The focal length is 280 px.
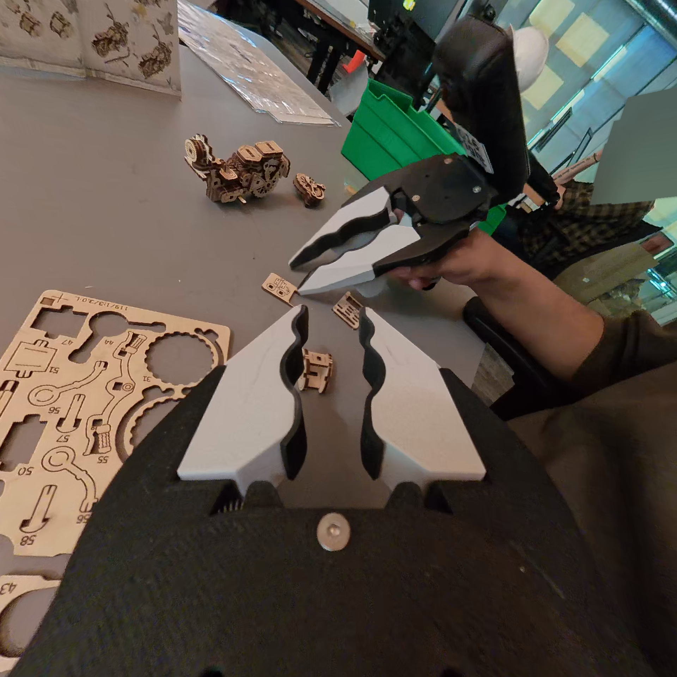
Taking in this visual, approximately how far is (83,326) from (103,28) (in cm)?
28.8

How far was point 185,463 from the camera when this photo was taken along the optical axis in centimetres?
6.5

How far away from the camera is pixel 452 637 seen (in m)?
0.04

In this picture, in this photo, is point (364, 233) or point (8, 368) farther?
point (364, 233)

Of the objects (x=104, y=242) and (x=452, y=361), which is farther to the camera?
(x=452, y=361)

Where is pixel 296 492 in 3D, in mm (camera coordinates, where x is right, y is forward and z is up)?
(-23, 155, -84)

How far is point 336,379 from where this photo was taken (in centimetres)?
21.3

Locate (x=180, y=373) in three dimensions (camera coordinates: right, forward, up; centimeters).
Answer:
(-8.8, 15.8, -2.0)

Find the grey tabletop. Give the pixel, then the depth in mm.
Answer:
(110, 183), 203 mm

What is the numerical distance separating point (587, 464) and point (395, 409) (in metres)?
0.22

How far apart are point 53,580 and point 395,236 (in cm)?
24.4

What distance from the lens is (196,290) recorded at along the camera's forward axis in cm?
19.3

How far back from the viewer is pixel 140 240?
0.627 feet

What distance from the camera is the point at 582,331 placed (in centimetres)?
28.4

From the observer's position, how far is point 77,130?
21.3 cm

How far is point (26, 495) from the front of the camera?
10.5cm

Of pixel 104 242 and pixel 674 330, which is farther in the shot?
pixel 674 330
